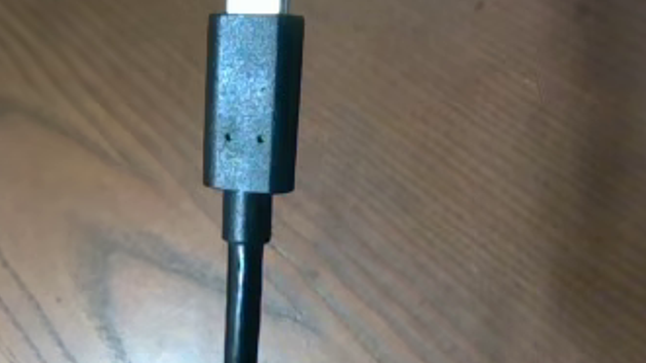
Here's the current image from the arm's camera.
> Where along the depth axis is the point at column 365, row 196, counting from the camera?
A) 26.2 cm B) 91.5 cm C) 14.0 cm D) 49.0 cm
A
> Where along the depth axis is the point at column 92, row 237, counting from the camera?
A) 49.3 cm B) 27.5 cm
B
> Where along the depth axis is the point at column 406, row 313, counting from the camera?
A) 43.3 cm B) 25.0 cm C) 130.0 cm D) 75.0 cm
B
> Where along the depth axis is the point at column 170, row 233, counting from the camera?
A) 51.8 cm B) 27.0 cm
B
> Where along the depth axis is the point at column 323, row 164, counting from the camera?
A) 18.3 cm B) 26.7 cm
B
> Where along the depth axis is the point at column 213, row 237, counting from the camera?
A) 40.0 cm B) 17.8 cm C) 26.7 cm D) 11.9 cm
C
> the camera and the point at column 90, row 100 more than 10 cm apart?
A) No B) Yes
B
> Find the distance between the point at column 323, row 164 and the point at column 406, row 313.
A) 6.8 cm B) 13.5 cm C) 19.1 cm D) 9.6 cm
A
